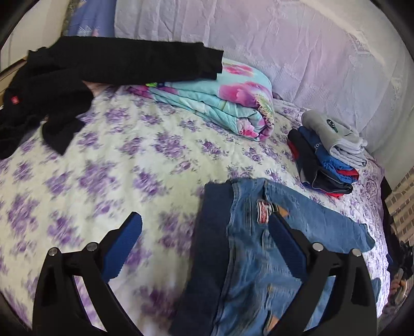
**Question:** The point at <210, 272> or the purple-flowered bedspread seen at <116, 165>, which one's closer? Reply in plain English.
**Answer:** Should be the point at <210, 272>.

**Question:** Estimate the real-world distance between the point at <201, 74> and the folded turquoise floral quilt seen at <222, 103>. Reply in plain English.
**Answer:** About 96 mm, straight-line.

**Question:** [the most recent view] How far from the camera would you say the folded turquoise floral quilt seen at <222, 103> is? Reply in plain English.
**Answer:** 377 mm or so.

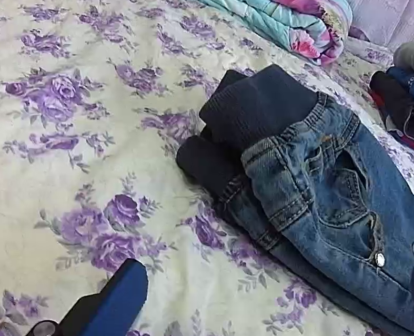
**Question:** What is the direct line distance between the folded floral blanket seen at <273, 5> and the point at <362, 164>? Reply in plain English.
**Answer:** ~424 mm

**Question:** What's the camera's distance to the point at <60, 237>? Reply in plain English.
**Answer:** I'd estimate 135 mm.

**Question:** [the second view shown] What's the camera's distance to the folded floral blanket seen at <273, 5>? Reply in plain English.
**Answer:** Maybe 523 mm.

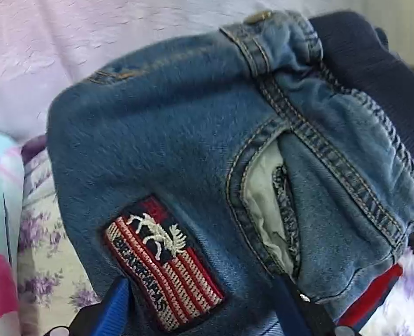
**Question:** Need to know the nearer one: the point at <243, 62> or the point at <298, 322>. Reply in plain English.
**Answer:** The point at <298, 322> is closer.

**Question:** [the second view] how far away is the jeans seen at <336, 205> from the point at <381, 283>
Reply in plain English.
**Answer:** I get 54 mm.

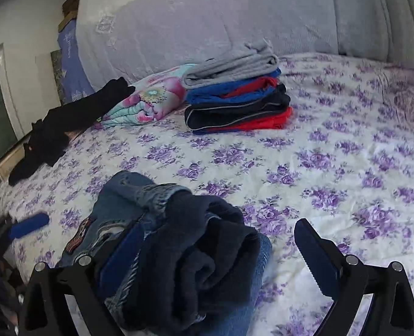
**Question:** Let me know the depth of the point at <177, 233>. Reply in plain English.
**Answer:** It's roughly 124 mm from the lens.

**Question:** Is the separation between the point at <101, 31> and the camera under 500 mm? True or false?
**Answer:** False

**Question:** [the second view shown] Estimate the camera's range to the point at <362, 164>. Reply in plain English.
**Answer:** 214 mm from the camera.

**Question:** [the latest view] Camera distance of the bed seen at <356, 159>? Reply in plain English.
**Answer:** It's 270 mm away.

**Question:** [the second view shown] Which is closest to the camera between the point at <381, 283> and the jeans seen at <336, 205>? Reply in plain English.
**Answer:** The nearer one is the point at <381, 283>.

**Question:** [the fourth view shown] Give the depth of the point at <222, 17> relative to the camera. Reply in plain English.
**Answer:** It's roughly 638 mm from the lens.

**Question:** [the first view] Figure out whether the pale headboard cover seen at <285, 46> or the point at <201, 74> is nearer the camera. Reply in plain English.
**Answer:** The point at <201, 74>, I think.

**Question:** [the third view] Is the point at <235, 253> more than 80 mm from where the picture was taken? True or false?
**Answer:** True

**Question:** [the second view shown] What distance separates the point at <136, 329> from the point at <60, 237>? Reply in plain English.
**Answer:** Straight line: 53 mm.

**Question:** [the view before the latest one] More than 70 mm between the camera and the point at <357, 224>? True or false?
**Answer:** True

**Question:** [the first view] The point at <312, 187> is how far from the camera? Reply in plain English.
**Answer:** It's 390 mm away.

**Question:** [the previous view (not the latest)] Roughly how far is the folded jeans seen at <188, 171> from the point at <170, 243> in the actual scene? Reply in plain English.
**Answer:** That's roughly 35 mm.

